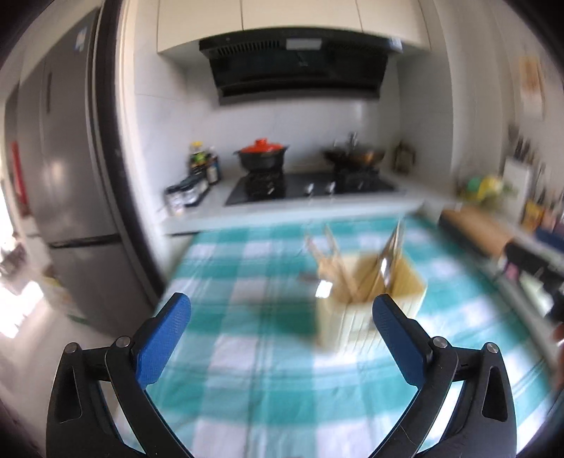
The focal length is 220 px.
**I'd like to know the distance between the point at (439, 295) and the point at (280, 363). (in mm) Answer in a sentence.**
I'd say 382 millimeters.

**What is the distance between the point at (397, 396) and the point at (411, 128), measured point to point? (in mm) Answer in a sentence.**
They're about 1272 millimeters apart.

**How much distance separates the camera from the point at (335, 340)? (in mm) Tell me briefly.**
300 millimeters, roughly.

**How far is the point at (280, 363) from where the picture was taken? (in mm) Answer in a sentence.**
I'd say 318 millimeters.

